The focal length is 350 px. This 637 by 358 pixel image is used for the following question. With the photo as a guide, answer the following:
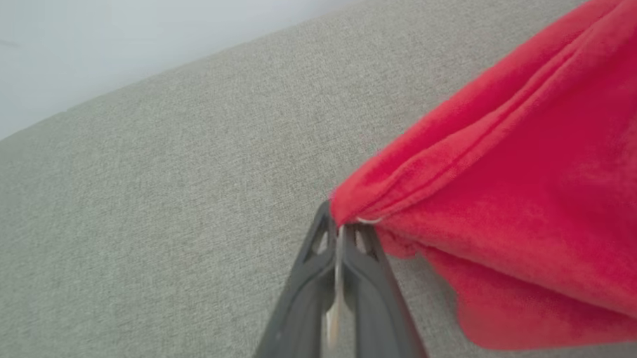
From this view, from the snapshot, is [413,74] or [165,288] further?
[413,74]

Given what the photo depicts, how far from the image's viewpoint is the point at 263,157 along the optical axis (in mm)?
190

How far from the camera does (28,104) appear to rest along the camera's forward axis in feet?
1.44

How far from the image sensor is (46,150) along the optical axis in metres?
0.26

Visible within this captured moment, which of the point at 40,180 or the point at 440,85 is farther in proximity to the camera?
the point at 40,180

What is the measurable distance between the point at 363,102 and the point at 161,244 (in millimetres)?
131

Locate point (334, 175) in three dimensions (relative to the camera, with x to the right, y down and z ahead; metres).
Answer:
(0.008, -0.001, 0.171)

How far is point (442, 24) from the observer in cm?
22.3

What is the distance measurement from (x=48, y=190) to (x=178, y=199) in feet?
0.36

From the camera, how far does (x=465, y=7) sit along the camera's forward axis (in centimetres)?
23.0

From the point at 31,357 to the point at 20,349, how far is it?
1.1 centimetres

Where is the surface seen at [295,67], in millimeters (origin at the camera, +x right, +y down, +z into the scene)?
(-16, -77, 236)

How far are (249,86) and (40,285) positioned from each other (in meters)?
0.17

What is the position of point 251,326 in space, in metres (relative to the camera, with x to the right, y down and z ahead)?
(-0.028, 0.061, 0.143)

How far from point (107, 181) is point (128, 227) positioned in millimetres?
44

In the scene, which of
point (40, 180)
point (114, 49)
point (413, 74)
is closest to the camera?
point (413, 74)

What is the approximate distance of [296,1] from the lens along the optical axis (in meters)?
0.41

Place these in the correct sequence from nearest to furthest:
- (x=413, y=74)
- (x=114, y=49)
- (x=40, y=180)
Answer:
(x=413, y=74) < (x=40, y=180) < (x=114, y=49)

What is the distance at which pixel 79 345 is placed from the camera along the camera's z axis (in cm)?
16.0

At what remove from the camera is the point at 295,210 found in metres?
0.17

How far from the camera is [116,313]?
0.16m

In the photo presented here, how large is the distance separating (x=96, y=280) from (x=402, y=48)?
0.713ft
